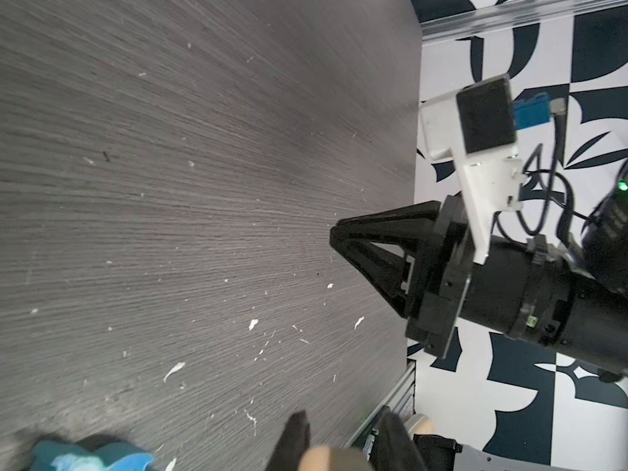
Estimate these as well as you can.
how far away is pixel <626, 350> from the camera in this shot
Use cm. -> 16.9cm
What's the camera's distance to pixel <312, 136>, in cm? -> 36.3cm
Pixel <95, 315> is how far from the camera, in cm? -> 18.6cm
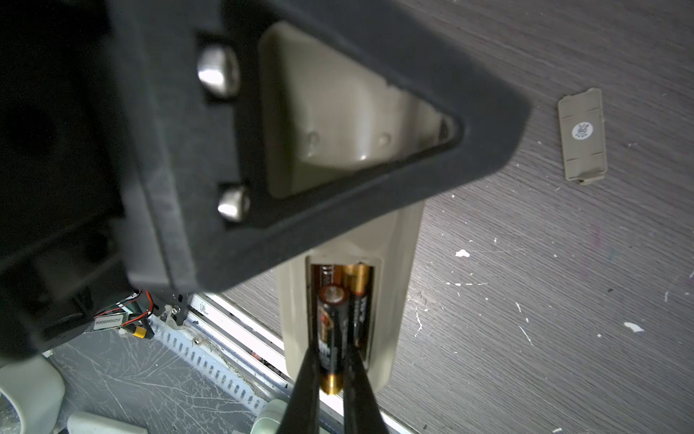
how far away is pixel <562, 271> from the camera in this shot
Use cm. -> 19.9cm
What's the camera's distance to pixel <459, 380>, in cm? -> 24.5cm
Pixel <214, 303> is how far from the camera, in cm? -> 31.9cm
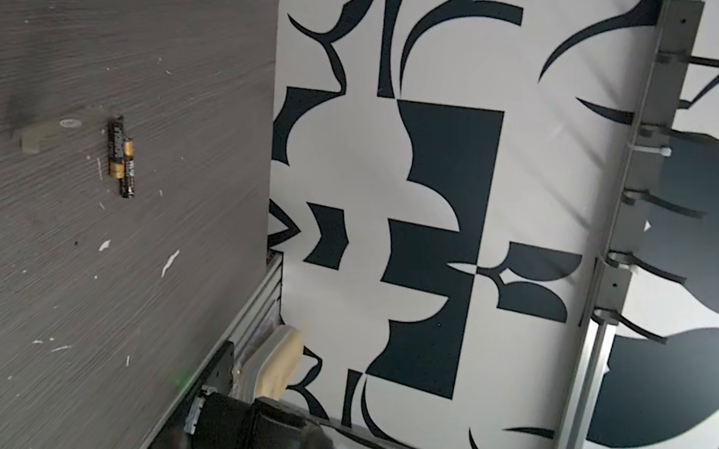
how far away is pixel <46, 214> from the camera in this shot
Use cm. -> 29.2cm
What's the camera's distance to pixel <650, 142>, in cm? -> 67.1cm
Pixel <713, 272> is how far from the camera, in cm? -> 74.7cm
